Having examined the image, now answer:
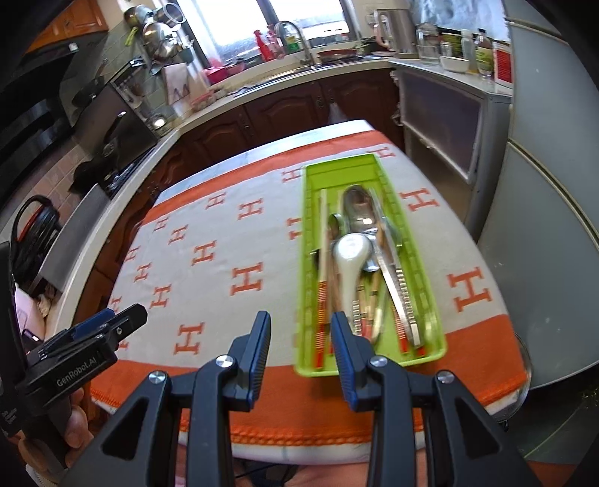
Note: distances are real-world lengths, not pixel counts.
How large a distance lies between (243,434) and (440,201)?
37.7 centimetres

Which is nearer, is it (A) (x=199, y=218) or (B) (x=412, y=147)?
(A) (x=199, y=218)

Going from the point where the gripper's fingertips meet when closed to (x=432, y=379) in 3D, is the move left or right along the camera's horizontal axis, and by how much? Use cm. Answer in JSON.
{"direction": "right", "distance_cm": 5.0}

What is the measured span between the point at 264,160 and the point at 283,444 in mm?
524

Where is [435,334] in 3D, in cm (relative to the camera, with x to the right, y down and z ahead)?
(10.6, 6.0, 15.0)

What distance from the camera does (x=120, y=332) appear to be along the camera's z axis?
116mm

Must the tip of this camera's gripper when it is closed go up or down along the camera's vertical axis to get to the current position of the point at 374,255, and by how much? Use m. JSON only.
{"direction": "up", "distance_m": 0.039}

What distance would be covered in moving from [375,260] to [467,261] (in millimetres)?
114

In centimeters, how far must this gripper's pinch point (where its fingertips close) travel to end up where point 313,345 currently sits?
8.2

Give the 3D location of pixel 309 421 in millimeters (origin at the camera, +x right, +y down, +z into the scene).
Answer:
(8, 149, 170)

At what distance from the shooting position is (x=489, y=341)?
0.154 m

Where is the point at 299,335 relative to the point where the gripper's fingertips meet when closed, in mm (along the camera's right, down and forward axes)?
(-2, 27, 51)

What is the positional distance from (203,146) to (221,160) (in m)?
0.124

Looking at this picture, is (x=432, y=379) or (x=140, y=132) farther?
(x=140, y=132)

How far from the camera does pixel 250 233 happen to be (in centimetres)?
34.8

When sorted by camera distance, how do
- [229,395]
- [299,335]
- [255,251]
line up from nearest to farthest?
[229,395]
[299,335]
[255,251]

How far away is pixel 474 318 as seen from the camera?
0.572 ft

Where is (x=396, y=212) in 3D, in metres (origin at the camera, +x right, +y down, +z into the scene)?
(0.112, -0.054, 0.248)

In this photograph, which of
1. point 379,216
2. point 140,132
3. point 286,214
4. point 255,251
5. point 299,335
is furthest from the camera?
point 140,132

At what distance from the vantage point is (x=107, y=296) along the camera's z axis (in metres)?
0.445

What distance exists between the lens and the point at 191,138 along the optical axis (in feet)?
3.056

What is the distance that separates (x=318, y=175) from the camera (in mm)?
344

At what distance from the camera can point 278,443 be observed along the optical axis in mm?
163

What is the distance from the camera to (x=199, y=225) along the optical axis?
0.414 metres

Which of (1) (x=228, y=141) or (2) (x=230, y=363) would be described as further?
(1) (x=228, y=141)

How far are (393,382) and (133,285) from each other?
0.487 m

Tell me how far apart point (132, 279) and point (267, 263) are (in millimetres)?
329
